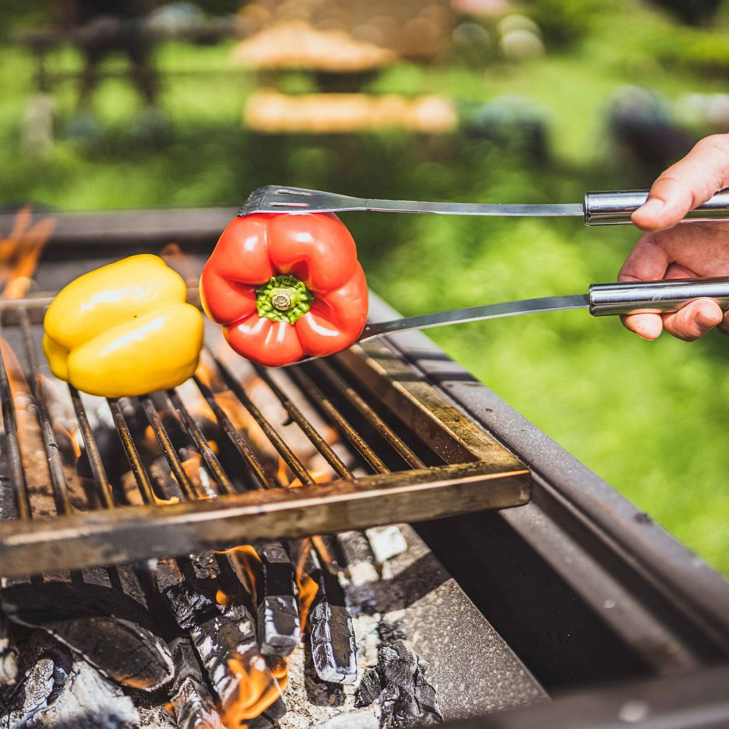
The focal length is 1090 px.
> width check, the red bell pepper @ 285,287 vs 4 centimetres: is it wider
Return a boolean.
True
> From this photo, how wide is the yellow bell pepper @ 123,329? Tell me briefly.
8.7 centimetres
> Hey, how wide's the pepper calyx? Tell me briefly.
Somewhere near 3.0 centimetres.
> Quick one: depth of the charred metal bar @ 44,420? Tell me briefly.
About 56.1 centimetres from the camera.
